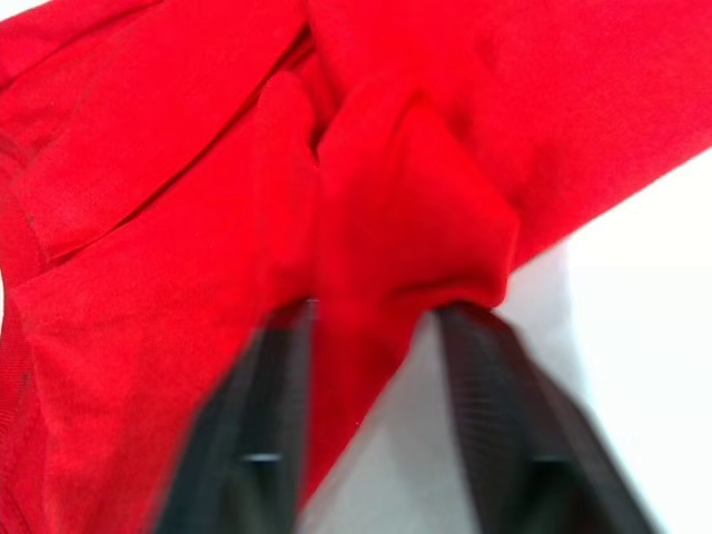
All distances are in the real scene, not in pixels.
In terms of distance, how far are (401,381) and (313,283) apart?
1.15 inches

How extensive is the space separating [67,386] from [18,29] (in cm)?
13.6

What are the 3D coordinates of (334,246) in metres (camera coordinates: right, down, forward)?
(-0.005, -0.004, 0.094)

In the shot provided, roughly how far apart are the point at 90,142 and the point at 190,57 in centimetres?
4.0

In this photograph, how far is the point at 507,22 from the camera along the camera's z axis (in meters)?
0.094

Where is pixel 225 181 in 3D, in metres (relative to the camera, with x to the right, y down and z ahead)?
(-0.036, -0.023, 0.119)

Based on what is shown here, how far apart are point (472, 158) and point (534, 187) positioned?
14 millimetres

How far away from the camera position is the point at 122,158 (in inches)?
4.99

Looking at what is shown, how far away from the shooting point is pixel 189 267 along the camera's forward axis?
0.377 ft

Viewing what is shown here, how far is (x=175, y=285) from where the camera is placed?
0.377 ft

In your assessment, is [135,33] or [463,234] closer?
[463,234]

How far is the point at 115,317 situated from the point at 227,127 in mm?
61

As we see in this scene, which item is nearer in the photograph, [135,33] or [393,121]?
[393,121]

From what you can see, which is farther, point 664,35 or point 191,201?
point 191,201

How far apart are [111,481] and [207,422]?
0.061m

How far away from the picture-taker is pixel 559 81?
0.294 ft

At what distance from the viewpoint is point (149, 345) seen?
0.367ft

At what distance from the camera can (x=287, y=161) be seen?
103mm

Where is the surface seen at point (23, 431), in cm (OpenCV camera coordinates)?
(-9.5, 4.8, 12.3)

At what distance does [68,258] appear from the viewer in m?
0.130

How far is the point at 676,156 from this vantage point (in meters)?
0.083
